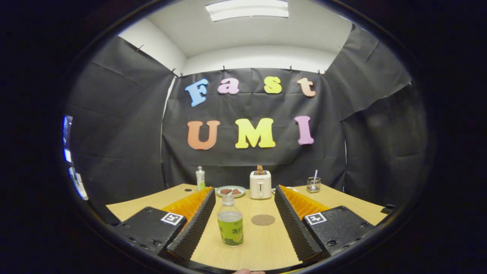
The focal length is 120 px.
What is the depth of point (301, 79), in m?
1.146
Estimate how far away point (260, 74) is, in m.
1.180
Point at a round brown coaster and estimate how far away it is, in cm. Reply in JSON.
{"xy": [263, 219], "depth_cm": 39.0}
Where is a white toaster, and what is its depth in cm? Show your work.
Position in the image: (260, 184)
Edges: (249, 184), (271, 184)
Size in pixels = 271 − 249 = 22 px
True size ≈ 11.9 cm
Distance = focal length × true size / size in pixels = 120 × 11.9 / 22 = 64.9 cm
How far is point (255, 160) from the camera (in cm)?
99.5
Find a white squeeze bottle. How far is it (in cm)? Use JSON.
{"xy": [200, 178], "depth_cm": 72.1}
